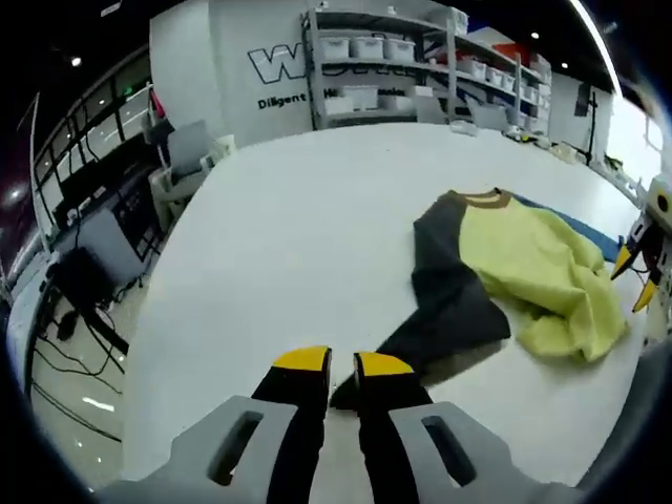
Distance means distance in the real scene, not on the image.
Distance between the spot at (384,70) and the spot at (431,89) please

Straight line: 2.2 ft.

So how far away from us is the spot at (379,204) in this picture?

1.1 ft.

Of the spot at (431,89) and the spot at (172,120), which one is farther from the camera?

The spot at (431,89) is deeper.

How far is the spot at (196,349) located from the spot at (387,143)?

The distance is about 2.3 ft.

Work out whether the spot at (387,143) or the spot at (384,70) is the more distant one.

I think the spot at (384,70).

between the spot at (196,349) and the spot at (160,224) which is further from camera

It would be the spot at (160,224).

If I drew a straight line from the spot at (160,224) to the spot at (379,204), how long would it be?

Straight line: 7.9 ft.

